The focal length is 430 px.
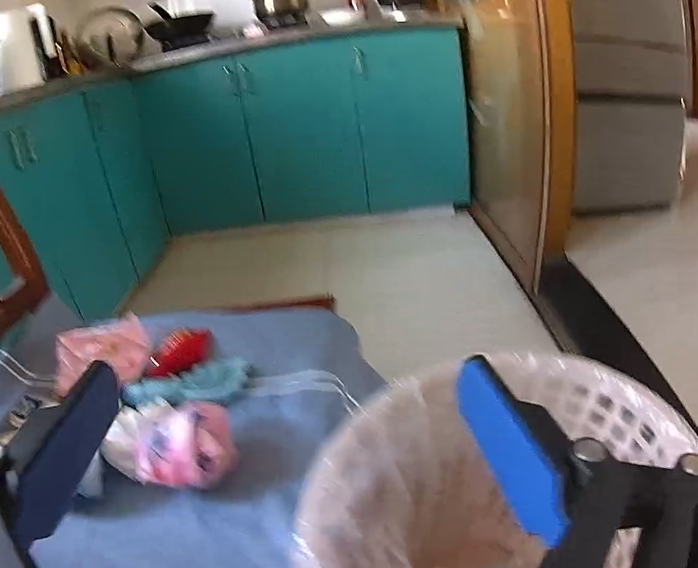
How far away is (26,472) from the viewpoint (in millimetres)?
58

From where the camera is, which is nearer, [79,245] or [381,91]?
[79,245]

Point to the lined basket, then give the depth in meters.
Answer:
[618, 419], 0.289 meters

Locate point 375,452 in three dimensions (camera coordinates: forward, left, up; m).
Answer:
(0.287, -0.021, -0.119)

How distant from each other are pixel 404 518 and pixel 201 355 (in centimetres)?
25.1

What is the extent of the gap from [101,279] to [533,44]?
1.41 meters

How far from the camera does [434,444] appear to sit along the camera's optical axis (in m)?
0.32

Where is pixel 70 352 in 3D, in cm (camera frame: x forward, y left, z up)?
(40.1, 30.6, -8.4)

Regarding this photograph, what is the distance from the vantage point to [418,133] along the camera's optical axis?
1.56 meters

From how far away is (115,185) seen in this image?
127.2 centimetres

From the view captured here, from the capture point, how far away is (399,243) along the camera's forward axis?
5.184 ft

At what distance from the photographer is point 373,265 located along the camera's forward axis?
1.47 m

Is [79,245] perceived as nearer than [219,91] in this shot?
Yes

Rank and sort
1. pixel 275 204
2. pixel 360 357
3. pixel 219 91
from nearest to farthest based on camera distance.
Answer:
1. pixel 360 357
2. pixel 219 91
3. pixel 275 204

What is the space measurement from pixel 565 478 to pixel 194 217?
1792 millimetres

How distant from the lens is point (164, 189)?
161.8 centimetres

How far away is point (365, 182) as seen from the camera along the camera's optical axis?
1.66 meters

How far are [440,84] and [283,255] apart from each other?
0.88 m
